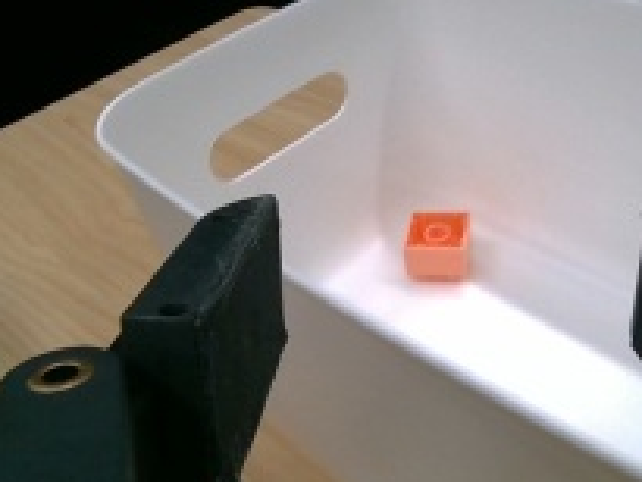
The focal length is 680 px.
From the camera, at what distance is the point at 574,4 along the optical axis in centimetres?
26.8

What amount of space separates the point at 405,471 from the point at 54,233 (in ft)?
1.12

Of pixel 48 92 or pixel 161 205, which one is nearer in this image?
pixel 161 205

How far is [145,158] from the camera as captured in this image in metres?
0.27

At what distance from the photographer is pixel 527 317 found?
32.9cm

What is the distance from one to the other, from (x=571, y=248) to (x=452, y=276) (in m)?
0.06

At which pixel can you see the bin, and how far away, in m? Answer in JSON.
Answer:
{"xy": [559, 23], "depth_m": 0.278}

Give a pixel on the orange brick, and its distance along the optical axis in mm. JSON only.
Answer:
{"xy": [440, 242], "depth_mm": 346}

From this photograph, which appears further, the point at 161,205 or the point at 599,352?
the point at 599,352

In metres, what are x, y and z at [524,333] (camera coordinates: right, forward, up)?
(0.099, 0.322, -0.045)

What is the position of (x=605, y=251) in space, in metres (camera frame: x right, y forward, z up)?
(0.141, 0.323, -0.006)

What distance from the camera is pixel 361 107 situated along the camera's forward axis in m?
0.35

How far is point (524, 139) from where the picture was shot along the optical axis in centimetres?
32.4

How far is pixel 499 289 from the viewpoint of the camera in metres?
0.34

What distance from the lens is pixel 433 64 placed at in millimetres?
339

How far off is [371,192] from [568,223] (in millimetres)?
108

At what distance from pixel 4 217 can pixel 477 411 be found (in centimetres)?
43.8

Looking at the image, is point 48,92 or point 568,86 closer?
point 568,86

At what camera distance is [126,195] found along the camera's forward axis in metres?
0.49
